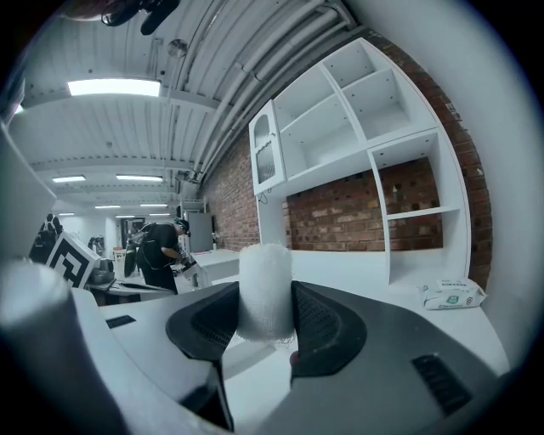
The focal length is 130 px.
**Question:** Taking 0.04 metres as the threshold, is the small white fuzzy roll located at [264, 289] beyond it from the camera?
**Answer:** Yes.

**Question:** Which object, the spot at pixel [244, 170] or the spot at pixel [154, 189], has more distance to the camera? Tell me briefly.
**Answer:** The spot at pixel [154, 189].

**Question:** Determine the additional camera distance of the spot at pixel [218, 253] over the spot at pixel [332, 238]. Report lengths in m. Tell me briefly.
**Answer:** Around 0.95 metres deeper.

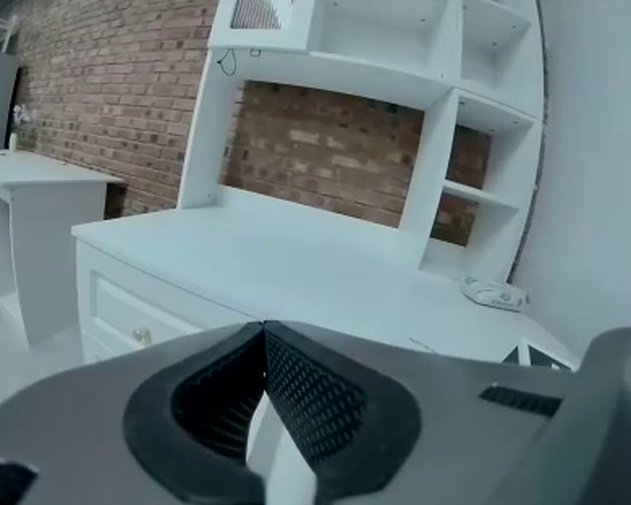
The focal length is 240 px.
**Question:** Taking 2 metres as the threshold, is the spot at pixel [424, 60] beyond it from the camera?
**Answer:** No.

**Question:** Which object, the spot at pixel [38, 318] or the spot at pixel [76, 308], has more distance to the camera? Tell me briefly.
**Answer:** The spot at pixel [76, 308].

